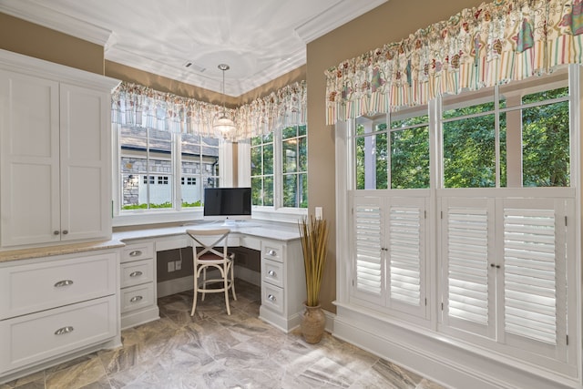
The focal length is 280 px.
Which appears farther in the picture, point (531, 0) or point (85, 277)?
point (85, 277)

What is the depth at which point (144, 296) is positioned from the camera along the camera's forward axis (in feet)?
9.16

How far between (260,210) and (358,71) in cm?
223

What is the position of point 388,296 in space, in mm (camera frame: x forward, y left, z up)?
(2164, -743, -781)

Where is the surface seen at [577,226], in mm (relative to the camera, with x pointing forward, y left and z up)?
(1427, -1447, -161)

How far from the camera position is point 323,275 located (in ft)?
8.62

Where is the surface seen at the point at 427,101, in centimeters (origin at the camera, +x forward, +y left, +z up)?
(185, -89, 61)

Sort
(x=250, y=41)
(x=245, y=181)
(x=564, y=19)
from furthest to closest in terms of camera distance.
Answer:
(x=245, y=181)
(x=250, y=41)
(x=564, y=19)

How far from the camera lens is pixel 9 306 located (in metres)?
1.90

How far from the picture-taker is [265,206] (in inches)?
153

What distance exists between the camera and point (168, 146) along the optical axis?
11.9 ft

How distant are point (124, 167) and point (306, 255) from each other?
7.86 ft

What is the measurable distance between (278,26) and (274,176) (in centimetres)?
170

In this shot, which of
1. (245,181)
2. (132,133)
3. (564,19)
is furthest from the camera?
(245,181)

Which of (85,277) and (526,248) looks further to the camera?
(85,277)

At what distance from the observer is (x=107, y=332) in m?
2.27

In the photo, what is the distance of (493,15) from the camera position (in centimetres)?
157

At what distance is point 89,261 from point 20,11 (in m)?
2.03

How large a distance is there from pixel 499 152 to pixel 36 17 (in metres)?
3.56

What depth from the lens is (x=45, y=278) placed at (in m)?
2.03

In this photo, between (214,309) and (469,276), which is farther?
(214,309)

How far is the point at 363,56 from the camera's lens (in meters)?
2.18

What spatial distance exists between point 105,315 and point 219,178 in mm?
2260
